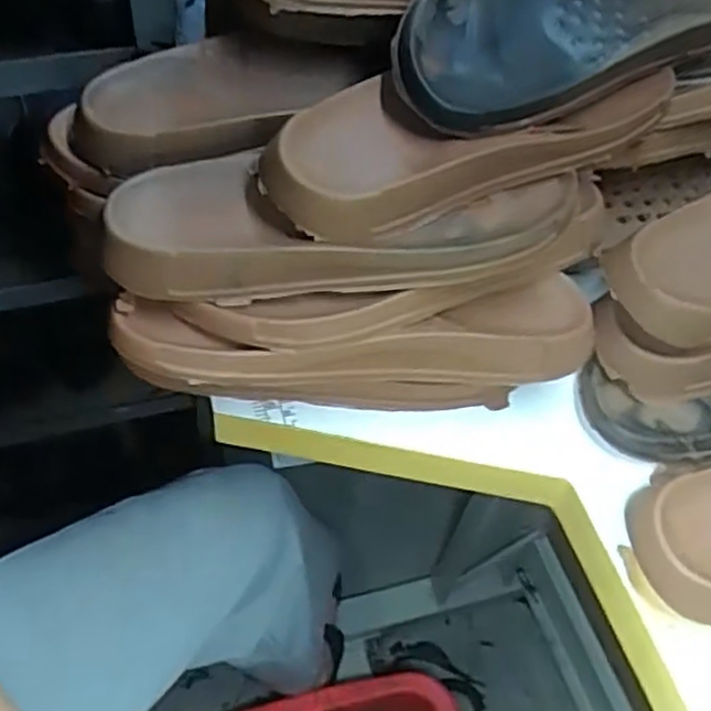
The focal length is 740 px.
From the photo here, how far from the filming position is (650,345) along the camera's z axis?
18.69 inches

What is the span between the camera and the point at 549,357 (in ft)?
1.46

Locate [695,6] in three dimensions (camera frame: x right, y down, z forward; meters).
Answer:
(0.220, -0.227, 0.480)

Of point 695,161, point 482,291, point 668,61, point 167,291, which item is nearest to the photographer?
point 167,291

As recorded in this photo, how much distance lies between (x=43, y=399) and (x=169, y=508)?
301 mm

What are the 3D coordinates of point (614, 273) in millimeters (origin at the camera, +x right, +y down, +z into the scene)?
(163, -52, 475)

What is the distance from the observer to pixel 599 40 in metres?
0.46

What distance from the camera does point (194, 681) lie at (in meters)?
1.02

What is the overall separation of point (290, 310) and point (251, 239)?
4.4 cm

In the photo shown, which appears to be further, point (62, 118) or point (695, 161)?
point (695, 161)

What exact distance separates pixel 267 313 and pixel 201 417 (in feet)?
1.64

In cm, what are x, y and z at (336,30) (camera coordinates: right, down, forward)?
(-1.2, -21.4, 47.5)

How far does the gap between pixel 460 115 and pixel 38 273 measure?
1.403 ft

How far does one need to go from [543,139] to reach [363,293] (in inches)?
5.98

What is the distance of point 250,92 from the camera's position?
0.47 metres

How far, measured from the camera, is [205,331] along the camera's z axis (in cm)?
40.8

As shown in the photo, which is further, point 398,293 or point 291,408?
point 291,408

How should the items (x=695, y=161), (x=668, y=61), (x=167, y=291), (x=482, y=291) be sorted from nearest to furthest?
1. (x=167, y=291)
2. (x=482, y=291)
3. (x=668, y=61)
4. (x=695, y=161)

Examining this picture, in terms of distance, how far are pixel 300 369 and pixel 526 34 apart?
0.813 feet

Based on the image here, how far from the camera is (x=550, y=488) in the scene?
0.47 meters

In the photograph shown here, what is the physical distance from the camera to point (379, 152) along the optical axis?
40.9 centimetres

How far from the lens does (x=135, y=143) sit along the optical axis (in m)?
0.43

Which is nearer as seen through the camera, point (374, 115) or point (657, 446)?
point (374, 115)
